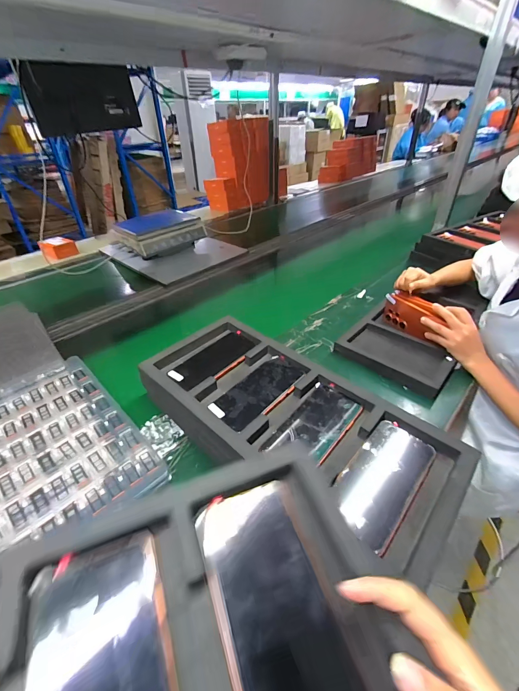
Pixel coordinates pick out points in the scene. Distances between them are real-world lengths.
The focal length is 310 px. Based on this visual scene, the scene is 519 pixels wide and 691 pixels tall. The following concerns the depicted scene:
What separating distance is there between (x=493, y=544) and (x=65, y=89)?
82.68 inches

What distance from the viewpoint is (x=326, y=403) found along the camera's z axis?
495 millimetres

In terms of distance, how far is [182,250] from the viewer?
4.145ft

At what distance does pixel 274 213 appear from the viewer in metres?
1.79

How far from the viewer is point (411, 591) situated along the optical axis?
21.8 centimetres

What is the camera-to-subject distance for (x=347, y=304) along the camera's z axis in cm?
89.8

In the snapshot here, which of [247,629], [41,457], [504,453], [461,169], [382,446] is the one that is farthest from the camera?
[461,169]

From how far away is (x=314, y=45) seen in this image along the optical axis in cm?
172.3

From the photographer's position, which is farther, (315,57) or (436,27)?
(315,57)

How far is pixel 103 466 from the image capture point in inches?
18.70

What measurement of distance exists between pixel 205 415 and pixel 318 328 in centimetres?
43.6

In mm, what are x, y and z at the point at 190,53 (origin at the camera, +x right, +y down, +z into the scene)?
(-284, -1191, 1170)

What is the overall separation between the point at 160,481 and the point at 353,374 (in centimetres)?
44.9

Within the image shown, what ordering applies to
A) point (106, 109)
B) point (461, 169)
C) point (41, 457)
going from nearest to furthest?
point (41, 457), point (106, 109), point (461, 169)

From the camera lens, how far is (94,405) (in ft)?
1.88

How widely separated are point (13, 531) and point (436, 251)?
4.348ft

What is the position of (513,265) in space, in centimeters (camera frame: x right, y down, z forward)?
(56.6, -18.2, 69.4)

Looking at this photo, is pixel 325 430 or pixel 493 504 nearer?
pixel 325 430

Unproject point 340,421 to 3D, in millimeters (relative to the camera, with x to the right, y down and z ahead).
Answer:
(119, 110, 465)

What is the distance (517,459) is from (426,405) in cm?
22.4

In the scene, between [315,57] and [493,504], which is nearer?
[493,504]

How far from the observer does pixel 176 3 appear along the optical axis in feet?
2.33

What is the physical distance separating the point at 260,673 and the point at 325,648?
4.6 centimetres
